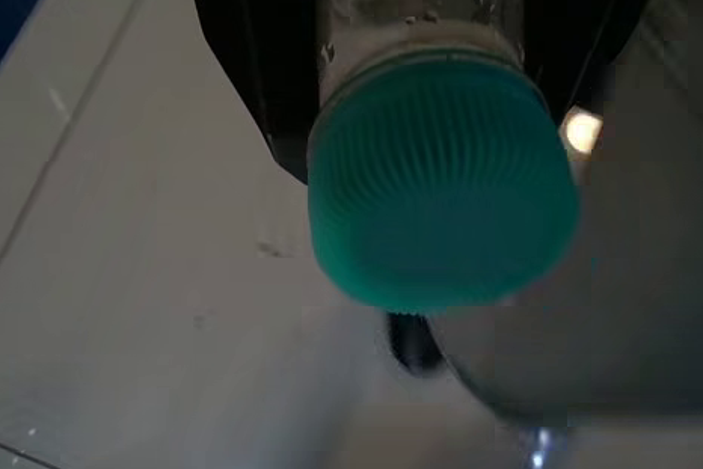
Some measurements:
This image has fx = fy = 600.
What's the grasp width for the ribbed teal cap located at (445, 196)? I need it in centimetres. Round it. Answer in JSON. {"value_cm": 3}
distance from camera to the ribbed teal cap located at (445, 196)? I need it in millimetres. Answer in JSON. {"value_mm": 64}
